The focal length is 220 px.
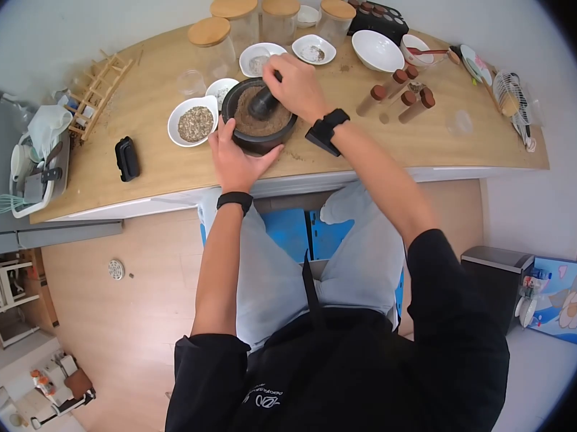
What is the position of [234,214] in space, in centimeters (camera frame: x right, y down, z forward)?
(-9.0, -0.2, 36.0)

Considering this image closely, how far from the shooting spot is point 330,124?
308 millimetres

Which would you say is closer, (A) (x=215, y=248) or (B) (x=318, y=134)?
(A) (x=215, y=248)

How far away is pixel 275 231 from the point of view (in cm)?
108.3

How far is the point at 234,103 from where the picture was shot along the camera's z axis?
370mm

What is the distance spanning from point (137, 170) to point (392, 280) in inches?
26.36

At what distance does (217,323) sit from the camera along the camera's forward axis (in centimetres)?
24.6

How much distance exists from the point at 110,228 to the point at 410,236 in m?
1.551

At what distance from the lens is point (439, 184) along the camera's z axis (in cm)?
113.3

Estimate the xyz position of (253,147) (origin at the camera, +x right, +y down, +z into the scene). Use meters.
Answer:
(-0.065, -0.130, 0.402)

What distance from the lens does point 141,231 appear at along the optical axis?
1.133 m

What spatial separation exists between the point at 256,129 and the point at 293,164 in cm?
11.7

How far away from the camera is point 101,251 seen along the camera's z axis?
111.6cm

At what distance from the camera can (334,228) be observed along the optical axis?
3.333 ft

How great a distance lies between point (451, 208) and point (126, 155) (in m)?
1.780

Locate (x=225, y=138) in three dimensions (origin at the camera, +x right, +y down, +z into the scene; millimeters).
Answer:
(-103, -129, 340)

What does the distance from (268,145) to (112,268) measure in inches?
56.64

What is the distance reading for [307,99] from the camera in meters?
0.297

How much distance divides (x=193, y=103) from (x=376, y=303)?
62.1 cm
